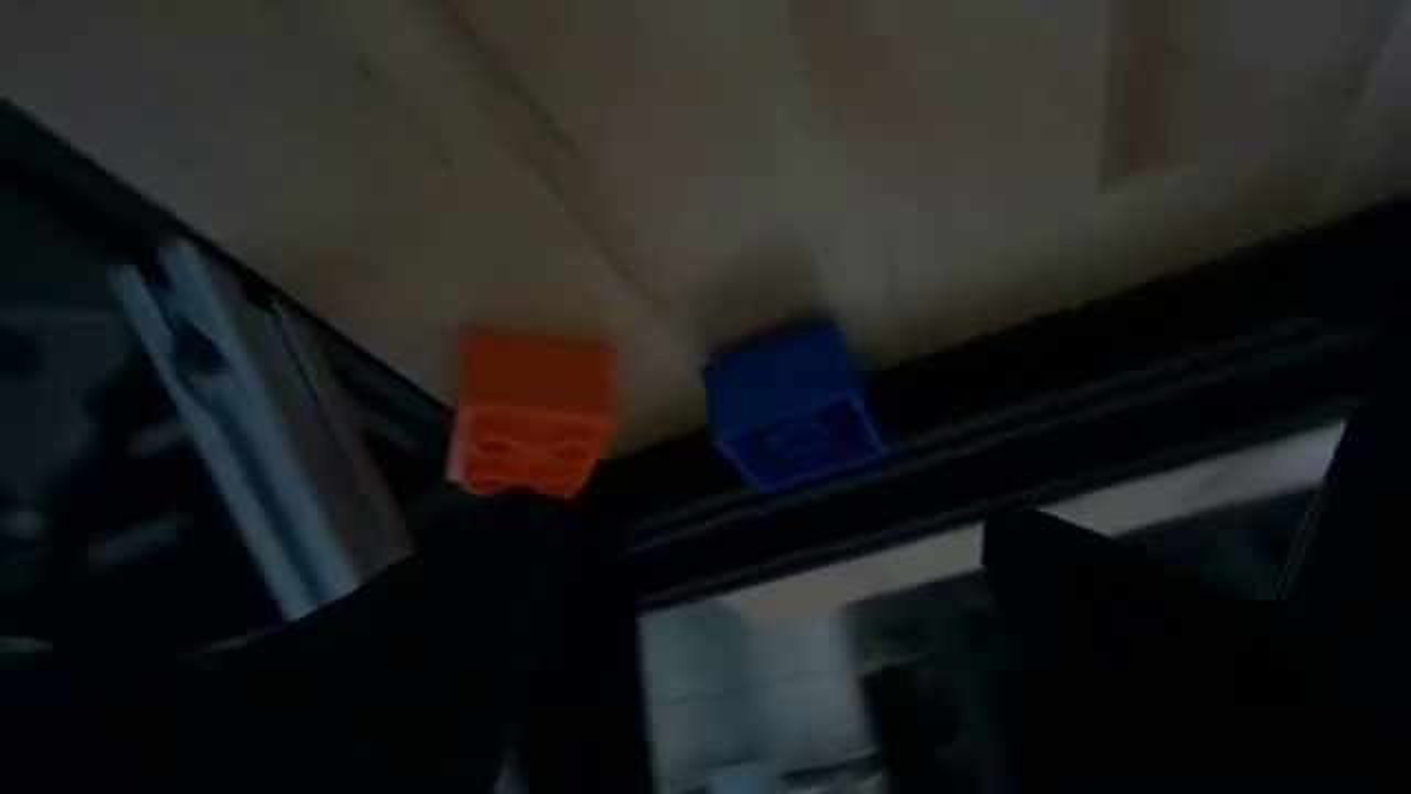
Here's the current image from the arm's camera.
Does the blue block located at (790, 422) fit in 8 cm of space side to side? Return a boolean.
true

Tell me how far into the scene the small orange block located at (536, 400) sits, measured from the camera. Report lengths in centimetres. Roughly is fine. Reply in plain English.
The small orange block located at (536, 400) is at a depth of 15 cm.

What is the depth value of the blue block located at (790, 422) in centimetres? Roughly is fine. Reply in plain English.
Along the camera's viewing axis, the blue block located at (790, 422) is 16 cm out.

